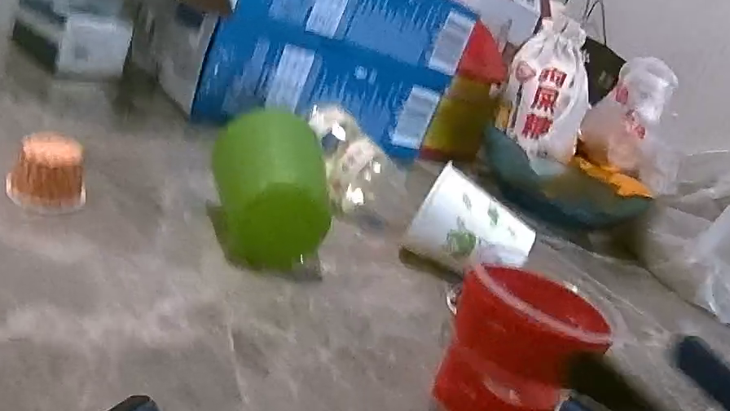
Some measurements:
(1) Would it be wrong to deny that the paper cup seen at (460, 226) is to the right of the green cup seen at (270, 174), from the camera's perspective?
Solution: yes
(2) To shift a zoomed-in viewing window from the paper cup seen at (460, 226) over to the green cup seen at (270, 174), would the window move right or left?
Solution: left
